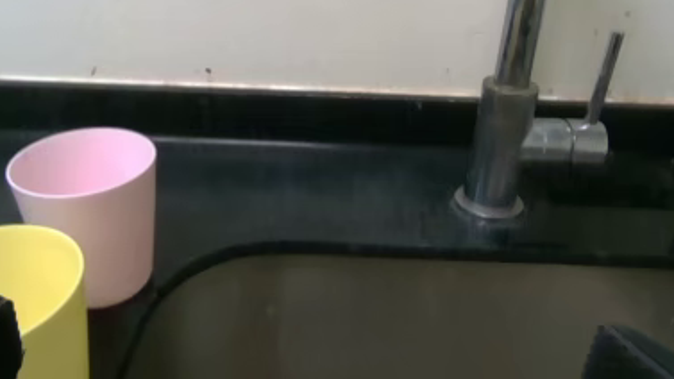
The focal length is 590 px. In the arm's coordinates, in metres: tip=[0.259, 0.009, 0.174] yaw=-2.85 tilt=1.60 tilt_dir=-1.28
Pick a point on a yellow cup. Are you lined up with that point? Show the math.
Yellow cup: pixel (52, 369)
Spot straight below the gripper: below the image
Gap right in the image ≈ -0.100 m
Gap up in the image ≈ 0.087 m
Image right, in the arm's axes = (cos(yaw), sin(yaw)) = (cos(-2.85), sin(-2.85)) = (-0.958, -0.287)
Image up, in the arm's axes = (-sin(yaw), cos(yaw)) = (0.287, -0.958)
Move = gap right × image right + gap up × image up = -0.100 × (-0.958, -0.287) + 0.087 × (0.287, -0.958) = (0.121, -0.055) m
Target = tip + move = (0.259, 0.009) + (0.121, -0.055) = (0.380, -0.046) m
Distance to move = √(0.121² + (-0.055)²) = 0.133 m
Lined up (within 0.02 m)? 0.133 ≥ 0.02, so no
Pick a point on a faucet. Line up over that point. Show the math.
Faucet: pixel (528, 8)
Spot straight below the gripper: below the image
Gap right in the image ≈ 0.136 m
Gap up in the image ≈ 0.294 m
Image right, in the arm's axes = (cos(yaw), sin(yaw)) = (cos(-2.85), sin(-2.85)) = (-0.958, -0.287)
Image up, in the arm's axes = (-sin(yaw), cos(yaw)) = (0.287, -0.958)
Move = gap right × image right + gap up × image up = 0.136 × (-0.958, -0.287) + 0.294 × (0.287, -0.958) = (-0.046, -0.321) m
Target = tip + move = (0.259, 0.009) + (-0.046, -0.321) = (0.213, -0.312) m
Distance to move = √((-0.046)² + (-0.321)²) = 0.324 m
Lined up before the move (within 0.02 m)? 0.324 ≥ 0.02, so no
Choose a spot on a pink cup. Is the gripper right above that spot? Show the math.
Pink cup: pixel (84, 208)
Spot straight below the gripper: below the image
Gap right in the image ≈ -0.112 m
Gap up in the image ≈ 0.169 m
Image right, in the arm's axes = (cos(yaw), sin(yaw)) = (cos(-2.85), sin(-2.85)) = (-0.958, -0.287)
Image up, in the arm's axes = (-sin(yaw), cos(yaw)) = (0.287, -0.958)
Move = gap right × image right + gap up × image up = -0.112 × (-0.958, -0.287) + 0.169 × (0.287, -0.958) = (0.156, -0.130) m
Target = tip + move = (0.259, 0.009) + (0.156, -0.130) = (0.415, -0.121) m
Distance to move = √(0.156² + (-0.130)²) = 0.203 m
Lined up (within 0.02 m)? 0.203 ≥ 0.02, so no
